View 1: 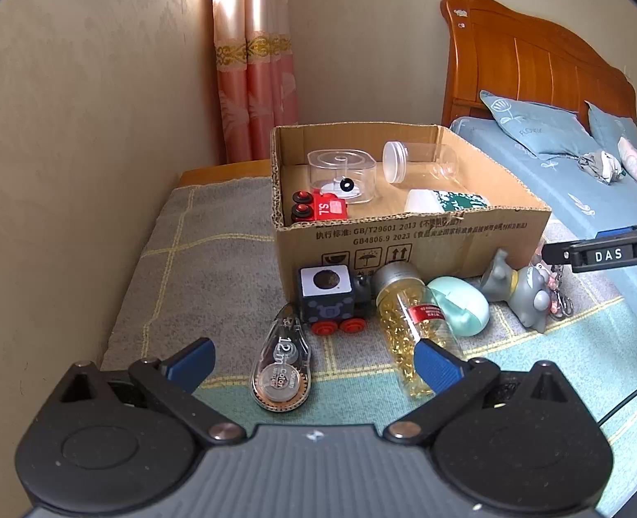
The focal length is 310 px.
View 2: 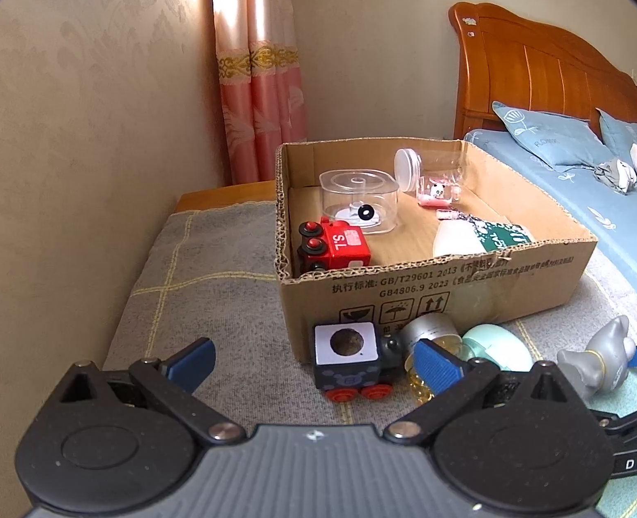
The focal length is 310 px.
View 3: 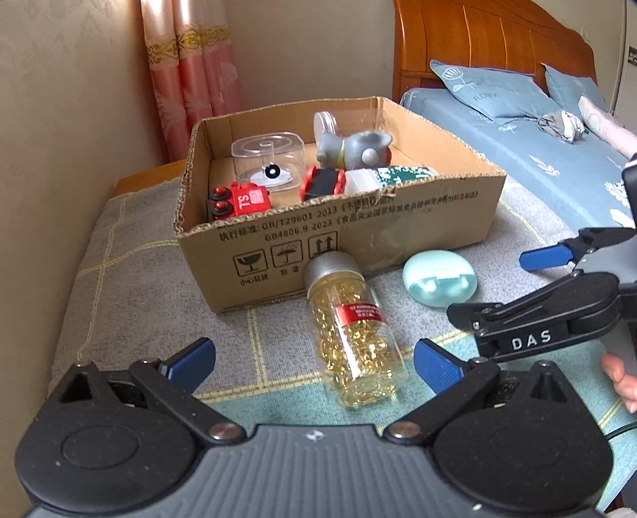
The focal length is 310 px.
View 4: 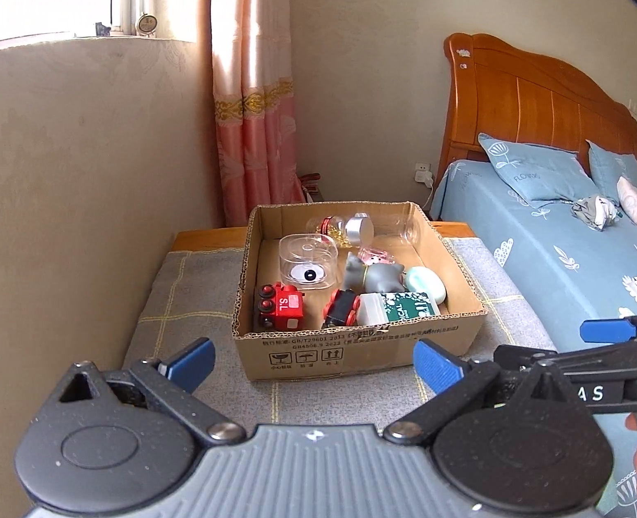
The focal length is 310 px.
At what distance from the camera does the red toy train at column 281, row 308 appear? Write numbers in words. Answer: thirteen inches
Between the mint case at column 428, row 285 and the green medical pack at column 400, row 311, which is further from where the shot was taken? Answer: the mint case
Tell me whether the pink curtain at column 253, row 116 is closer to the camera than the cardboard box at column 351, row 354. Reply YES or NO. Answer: NO
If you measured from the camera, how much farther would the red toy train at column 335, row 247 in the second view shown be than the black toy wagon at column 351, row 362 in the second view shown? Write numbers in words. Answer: three inches
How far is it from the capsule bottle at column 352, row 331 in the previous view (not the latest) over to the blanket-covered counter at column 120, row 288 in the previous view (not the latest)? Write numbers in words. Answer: eight inches
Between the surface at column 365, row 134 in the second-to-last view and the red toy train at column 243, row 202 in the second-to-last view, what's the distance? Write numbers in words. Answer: five inches
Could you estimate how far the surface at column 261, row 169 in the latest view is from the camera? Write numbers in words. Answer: thirty inches
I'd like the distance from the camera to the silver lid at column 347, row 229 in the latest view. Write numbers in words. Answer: sixteen inches
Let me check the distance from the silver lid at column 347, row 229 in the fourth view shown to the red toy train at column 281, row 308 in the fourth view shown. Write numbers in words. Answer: six inches
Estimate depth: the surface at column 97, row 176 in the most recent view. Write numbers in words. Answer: eleven inches
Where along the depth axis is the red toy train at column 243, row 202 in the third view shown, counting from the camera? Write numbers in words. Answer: nine inches
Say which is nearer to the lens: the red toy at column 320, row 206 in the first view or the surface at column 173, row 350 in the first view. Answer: the surface at column 173, row 350 in the first view
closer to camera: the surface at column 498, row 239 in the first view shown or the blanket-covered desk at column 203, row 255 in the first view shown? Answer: the surface at column 498, row 239 in the first view shown
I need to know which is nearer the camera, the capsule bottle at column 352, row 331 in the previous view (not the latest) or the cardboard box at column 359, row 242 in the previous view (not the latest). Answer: the capsule bottle
